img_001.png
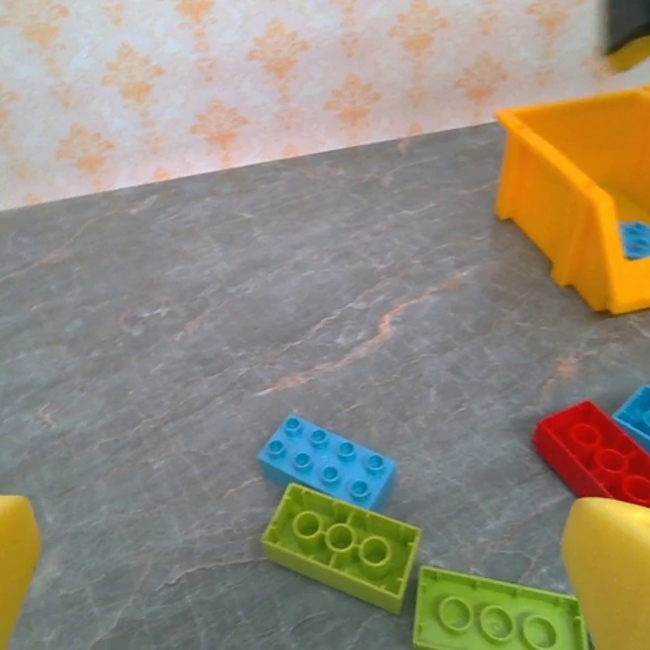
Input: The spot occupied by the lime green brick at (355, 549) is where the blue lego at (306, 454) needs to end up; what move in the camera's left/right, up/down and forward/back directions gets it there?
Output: Right 0.021 metres / down 0.034 metres / back 0.033 metres
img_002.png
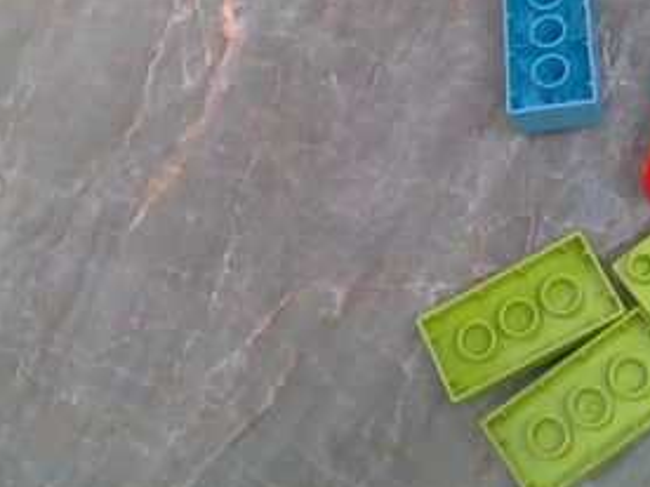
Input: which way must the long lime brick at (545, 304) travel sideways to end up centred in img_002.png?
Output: Left
